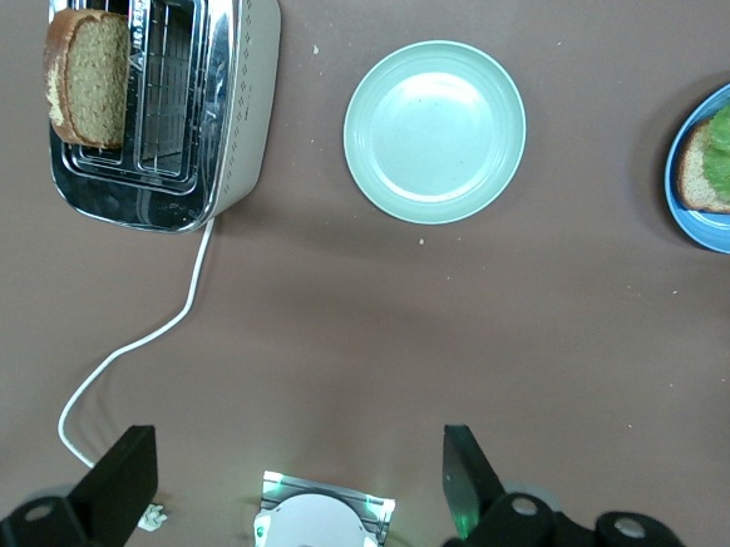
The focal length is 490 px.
Move the jaws to point at the toaster: how far each way (cm)?
=> Slide 8.9 centimeters to the left and 22.2 centimeters up.
How far in front of the end effector tip, along its axis, is the slice at 87,45 (cm)?
=> I'd say 21.5 centimeters.
How much distance separates the camera from the toaster (cm)?
=> About 37.2 centimeters.
